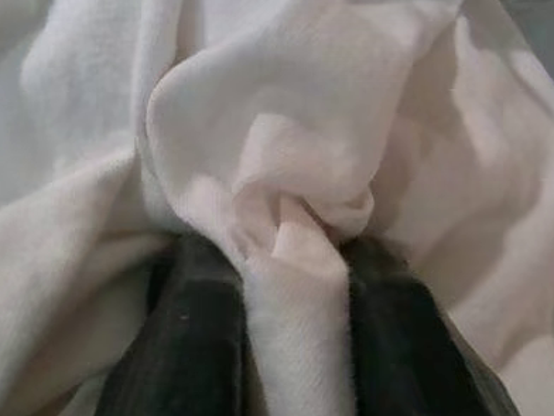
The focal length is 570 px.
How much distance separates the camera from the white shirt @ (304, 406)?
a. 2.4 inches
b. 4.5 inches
a.
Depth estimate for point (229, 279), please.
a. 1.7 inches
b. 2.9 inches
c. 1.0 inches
b.
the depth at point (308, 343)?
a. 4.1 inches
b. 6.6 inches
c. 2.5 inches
c.
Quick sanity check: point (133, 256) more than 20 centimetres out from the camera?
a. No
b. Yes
a.
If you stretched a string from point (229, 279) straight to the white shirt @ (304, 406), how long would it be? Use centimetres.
2.0 centimetres
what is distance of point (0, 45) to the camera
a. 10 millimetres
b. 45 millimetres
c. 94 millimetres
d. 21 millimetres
c.
